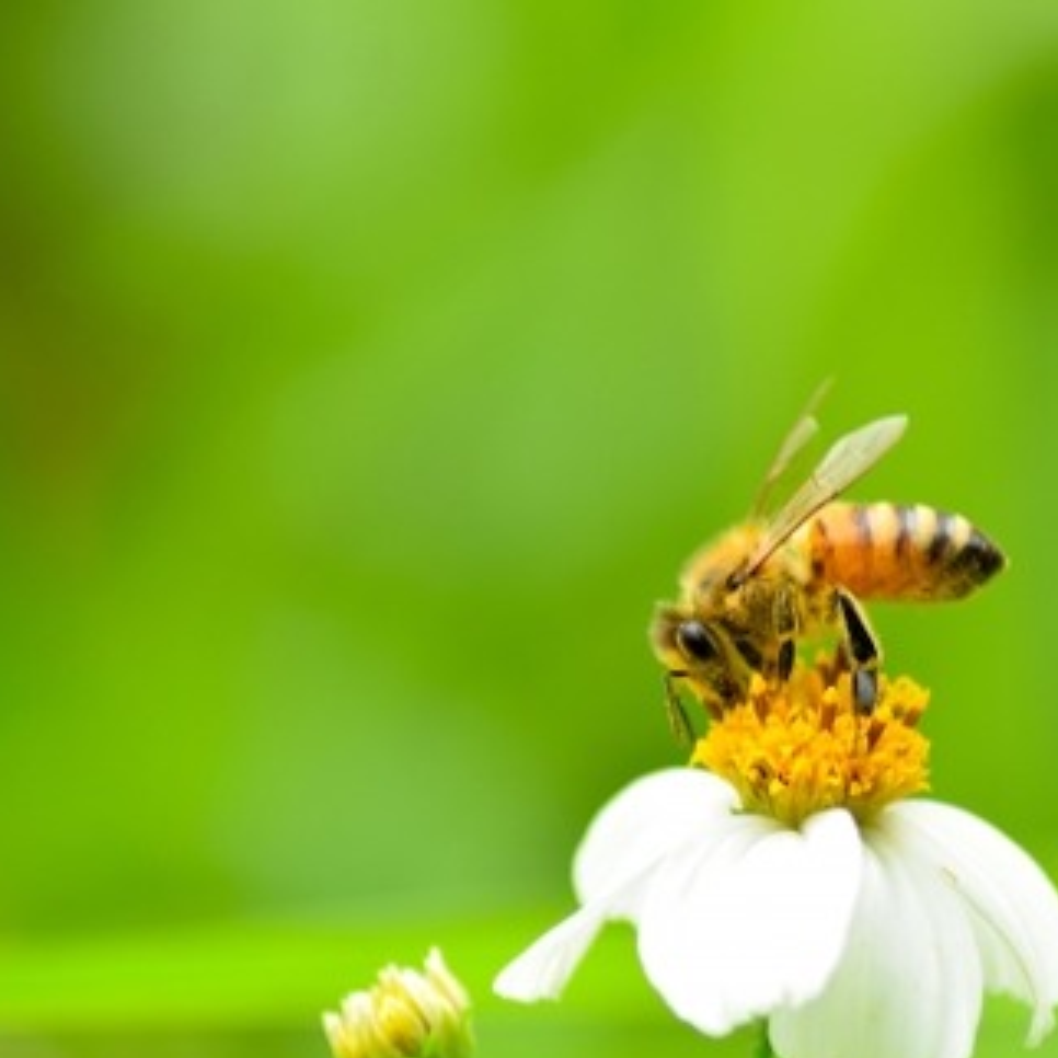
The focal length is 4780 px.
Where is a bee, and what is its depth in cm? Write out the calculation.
Position in the image: (809, 576)
Endpoints: (665, 668), (934, 507)
Apparent span = √((934 - 665)² + (668 - 507)²) = 313 px
Physical span ≈ 1.2 cm
Depth = focal length · physical span / apparent span = 4780 · 1.2 / 313 = 18.3 cm
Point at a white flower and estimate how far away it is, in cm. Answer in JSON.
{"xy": [816, 905], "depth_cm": 15.2}
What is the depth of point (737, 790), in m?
0.165
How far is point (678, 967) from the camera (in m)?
0.150
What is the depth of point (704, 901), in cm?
15.4
